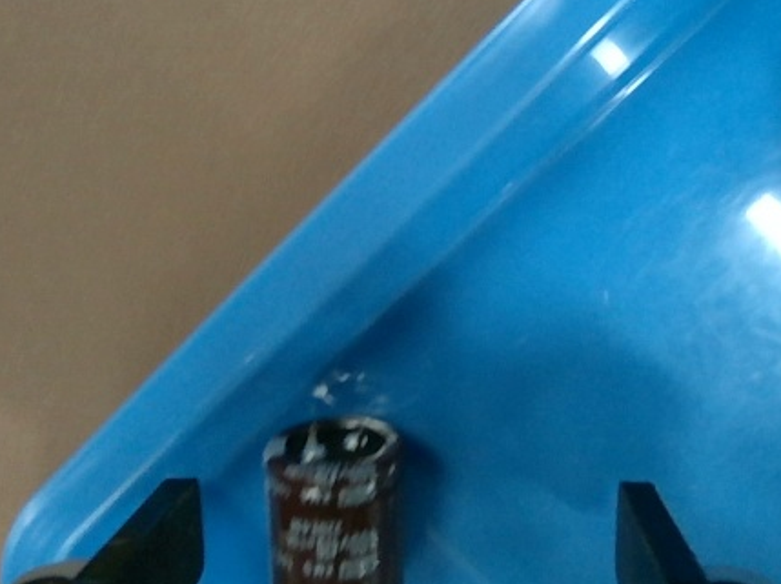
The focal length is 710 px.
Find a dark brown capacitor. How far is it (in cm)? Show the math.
Position in the image: (332, 472)
Opposite edges: (271, 545), (398, 543)
Size in the image = √((398 − 271)² + (545 − 543)²) = 127 px
Actual size ≈ 2.7 cm
Distance from the camera = focal length × actual size / size in the image = 710 × 2.7 / 127 = 15.1 cm
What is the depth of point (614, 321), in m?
0.153
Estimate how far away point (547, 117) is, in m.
0.129
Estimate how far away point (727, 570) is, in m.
0.156
